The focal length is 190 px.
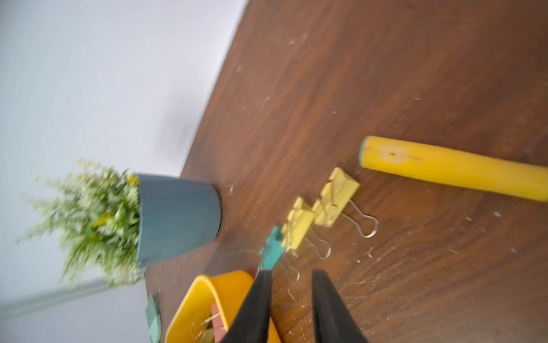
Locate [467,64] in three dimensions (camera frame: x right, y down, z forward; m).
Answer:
(0.129, -0.071, 0.134)

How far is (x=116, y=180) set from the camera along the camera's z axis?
10.04 inches

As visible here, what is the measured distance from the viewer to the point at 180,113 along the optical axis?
0.43m

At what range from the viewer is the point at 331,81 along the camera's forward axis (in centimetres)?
20.8

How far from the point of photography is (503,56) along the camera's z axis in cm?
12.2

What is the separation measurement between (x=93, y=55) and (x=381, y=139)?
1.404ft

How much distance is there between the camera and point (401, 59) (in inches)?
6.42

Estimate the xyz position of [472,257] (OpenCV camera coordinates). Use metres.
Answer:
(0.124, 0.052, 0.126)

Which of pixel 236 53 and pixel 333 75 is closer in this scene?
pixel 333 75

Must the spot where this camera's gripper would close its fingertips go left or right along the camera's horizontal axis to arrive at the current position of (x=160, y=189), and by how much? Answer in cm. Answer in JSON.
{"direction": "left", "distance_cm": 17.5}

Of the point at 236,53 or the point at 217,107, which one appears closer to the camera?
the point at 236,53

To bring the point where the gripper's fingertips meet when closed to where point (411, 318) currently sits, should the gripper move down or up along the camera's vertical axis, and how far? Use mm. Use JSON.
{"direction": "down", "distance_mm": 53}

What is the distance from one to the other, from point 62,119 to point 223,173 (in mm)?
295

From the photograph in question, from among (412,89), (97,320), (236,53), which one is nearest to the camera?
(412,89)

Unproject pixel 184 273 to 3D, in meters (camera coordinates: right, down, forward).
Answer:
(-0.230, 0.218, 0.445)

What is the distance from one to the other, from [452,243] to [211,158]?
1.220 feet

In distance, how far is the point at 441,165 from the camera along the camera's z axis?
0.408ft

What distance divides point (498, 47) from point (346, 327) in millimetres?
182

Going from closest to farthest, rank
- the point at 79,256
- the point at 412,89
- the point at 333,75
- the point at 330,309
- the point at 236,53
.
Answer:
1. the point at 330,309
2. the point at 412,89
3. the point at 333,75
4. the point at 79,256
5. the point at 236,53

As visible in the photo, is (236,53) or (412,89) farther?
(236,53)

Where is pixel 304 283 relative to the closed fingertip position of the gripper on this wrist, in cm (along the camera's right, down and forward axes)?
(2.3, 6.5, 12.1)

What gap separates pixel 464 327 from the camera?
0.13 metres

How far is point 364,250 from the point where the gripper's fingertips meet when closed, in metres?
0.11

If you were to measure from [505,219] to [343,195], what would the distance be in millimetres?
102

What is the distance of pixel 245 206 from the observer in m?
0.30

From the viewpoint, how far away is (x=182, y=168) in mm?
502

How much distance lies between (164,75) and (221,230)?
29.4cm
